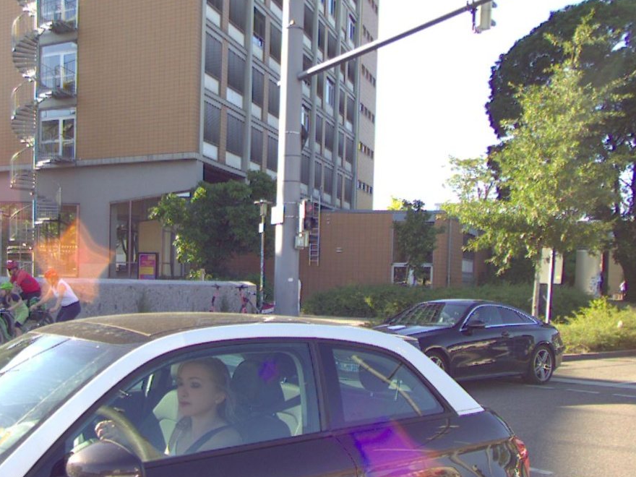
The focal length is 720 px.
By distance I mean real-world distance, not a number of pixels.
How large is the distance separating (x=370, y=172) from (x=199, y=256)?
43.5 meters

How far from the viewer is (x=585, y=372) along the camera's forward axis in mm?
14742

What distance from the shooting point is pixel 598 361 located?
16778mm

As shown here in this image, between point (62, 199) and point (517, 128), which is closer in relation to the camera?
point (517, 128)

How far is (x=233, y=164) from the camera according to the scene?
138 feet

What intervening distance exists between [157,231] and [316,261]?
9.91 metres

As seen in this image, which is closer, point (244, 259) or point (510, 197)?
point (510, 197)

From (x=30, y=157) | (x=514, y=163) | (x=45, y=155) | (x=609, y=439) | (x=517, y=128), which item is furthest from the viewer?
(x=30, y=157)

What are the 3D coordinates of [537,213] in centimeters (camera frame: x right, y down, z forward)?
(499, -52, 1844)

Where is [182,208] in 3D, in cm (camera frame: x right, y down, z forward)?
(-668, -146, 3506)

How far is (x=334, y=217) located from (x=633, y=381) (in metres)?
27.0

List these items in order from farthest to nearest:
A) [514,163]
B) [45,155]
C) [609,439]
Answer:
[45,155] > [514,163] > [609,439]

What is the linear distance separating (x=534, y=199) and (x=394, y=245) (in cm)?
1978

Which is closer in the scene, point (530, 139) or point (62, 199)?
point (530, 139)

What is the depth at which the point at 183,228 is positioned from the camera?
34.8m

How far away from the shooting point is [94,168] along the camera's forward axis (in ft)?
130

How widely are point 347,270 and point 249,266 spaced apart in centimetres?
538

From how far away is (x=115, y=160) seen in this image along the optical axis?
3912 centimetres

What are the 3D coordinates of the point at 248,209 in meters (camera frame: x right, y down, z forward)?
(-3.44, -1.38, 34.86)

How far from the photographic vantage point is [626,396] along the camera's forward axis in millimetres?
11401

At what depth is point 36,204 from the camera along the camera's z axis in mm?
37943

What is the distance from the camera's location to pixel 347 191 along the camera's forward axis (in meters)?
71.1

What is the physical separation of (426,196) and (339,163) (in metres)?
32.1
